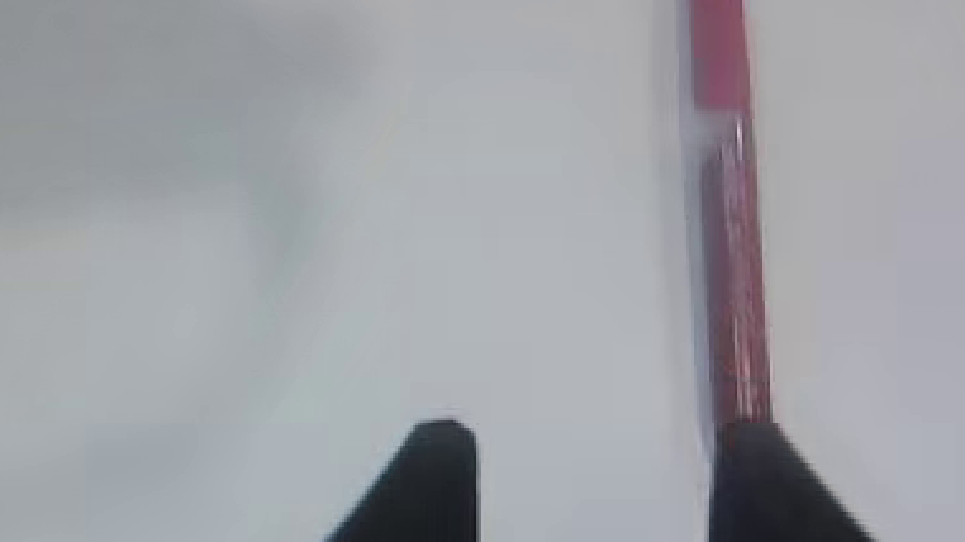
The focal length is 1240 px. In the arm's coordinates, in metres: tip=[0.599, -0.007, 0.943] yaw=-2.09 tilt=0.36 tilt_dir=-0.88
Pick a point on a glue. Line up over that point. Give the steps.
Glue: pixel (728, 208)
Going straight down, the gripper lands at: (489, 285)
Offset right in the image ≈ 0.056 m
Offset up in the image ≈ 0.018 m
Image right, in the arm's axes = (cos(yaw), sin(yaw)) = (cos(-2.09), sin(-2.09)) = (-0.496, -0.868)
Image up, in the arm's axes = (-sin(yaw), cos(yaw)) = (0.868, -0.496)
Move = offset right × image right + offset up × image up = 0.056 × (-0.496, -0.868) + 0.018 × (0.868, -0.496) = (-0.012, -0.058) m
Goal = tip + move = (0.599, -0.007) + (-0.012, -0.058) = (0.587, -0.065) m
Distance to move = √((-0.012)² + (-0.058)²) = 0.059 m
Lined up before the move (within 0.02 m)? 0.059 ≥ 0.02, so no
